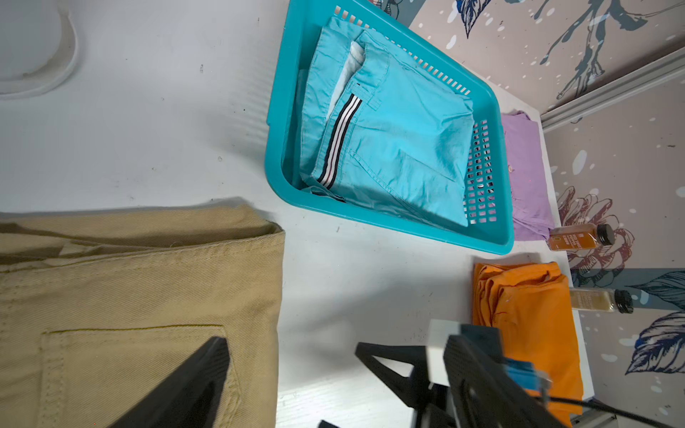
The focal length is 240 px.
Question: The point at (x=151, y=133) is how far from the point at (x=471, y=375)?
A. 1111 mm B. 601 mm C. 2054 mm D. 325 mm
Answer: D

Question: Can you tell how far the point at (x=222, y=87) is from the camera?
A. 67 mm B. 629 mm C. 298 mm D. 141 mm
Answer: C

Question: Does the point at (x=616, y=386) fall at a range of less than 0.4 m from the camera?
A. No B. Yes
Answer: A

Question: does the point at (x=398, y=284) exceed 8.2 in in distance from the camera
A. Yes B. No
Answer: A

